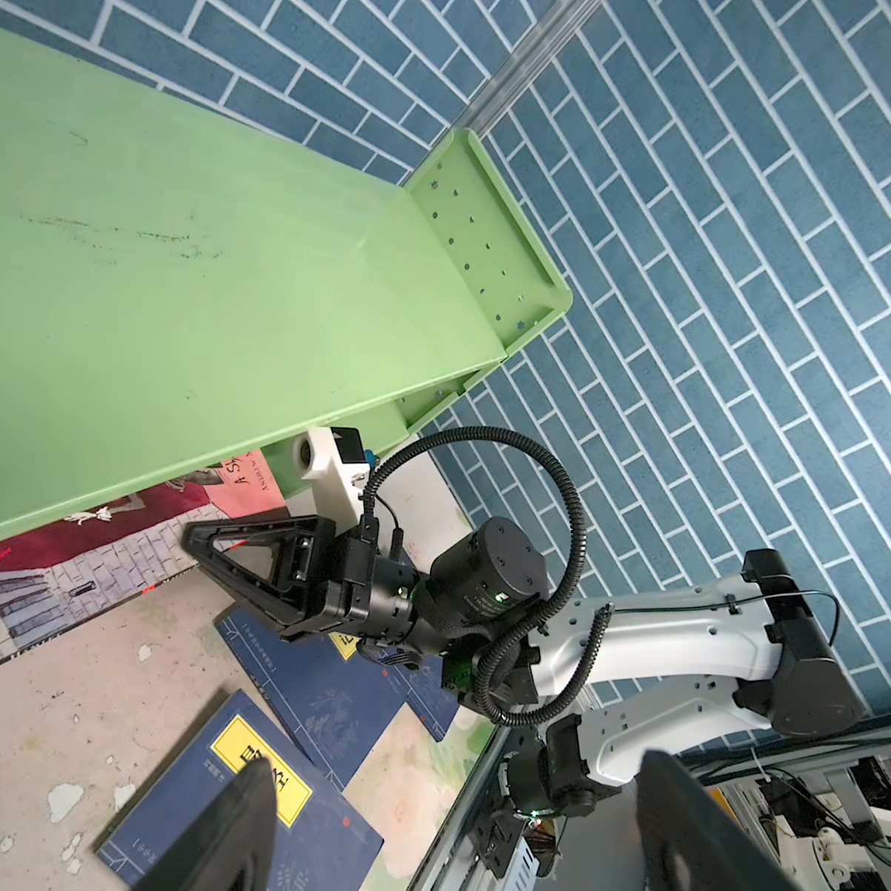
How far ahead of the fingertips, in the direction they point, is the red-and-grey book @ x=70, y=587?
a: 0.102 metres
b: 0.068 metres
c: 0.152 metres
d: 0.046 metres
Answer: c
Test item: indicate whether the red-and-grey book @ x=70, y=587 is located left or right of the gripper.
a: right
b: left
Answer: b
